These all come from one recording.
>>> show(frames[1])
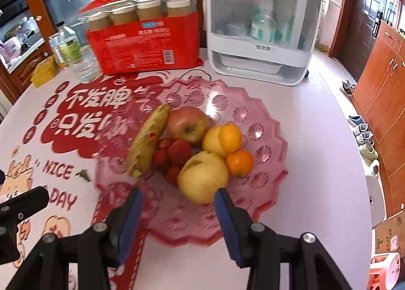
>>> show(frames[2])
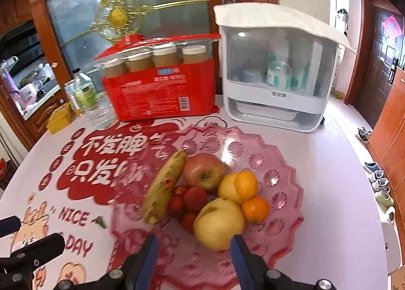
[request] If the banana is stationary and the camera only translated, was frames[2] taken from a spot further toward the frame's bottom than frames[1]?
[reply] No.
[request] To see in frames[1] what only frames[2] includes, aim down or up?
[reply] Up.
